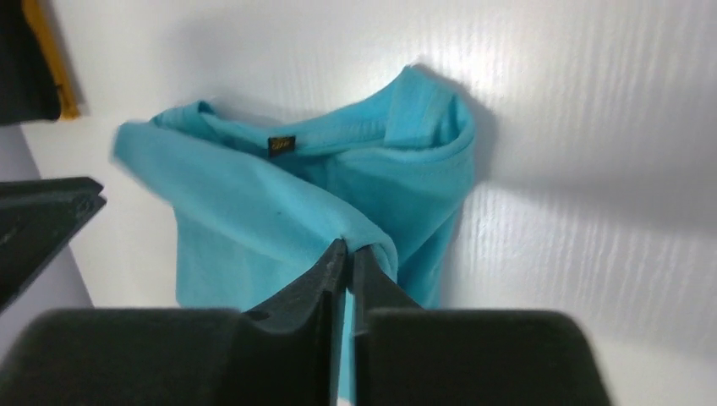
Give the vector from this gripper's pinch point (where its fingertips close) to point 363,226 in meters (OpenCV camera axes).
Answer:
(0.005, -0.008, 0.003)

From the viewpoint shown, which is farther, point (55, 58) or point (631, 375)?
point (55, 58)

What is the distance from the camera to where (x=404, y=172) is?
170mm

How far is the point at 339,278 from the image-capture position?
0.333ft

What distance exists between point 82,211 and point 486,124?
0.775ft

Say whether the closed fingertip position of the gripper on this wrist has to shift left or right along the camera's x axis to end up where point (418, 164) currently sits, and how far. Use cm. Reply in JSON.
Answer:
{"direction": "right", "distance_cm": 3.0}

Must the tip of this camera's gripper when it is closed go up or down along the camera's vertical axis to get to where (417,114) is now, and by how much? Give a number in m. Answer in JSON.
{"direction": "up", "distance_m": 0.057}

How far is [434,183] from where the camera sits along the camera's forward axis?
0.165m

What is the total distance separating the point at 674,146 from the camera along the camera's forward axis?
0.410ft

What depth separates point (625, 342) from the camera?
15.6 cm

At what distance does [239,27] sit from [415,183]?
150 millimetres

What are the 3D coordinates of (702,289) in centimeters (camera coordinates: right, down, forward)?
(12.4, 3.3, 13.4)

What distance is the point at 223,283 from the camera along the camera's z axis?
271 millimetres

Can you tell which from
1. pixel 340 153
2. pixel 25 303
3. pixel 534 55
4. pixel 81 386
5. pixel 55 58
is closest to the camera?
pixel 81 386

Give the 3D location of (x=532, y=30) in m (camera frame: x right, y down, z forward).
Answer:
(0.063, -0.064, 0.138)

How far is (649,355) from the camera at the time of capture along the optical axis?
15.2 centimetres

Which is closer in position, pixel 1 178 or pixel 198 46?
pixel 198 46

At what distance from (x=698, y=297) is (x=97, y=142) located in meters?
0.509

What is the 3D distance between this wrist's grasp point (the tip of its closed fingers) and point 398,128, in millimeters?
59

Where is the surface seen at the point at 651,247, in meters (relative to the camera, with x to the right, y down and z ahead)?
(0.109, 0.018, 0.139)

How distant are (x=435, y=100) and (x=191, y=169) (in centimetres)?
14.2

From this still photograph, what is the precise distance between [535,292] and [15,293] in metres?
0.279

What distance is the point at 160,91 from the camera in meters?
0.298

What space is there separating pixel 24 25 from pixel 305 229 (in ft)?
1.315

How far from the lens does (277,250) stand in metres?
0.178

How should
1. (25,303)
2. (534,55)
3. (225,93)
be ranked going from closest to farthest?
(534,55)
(225,93)
(25,303)
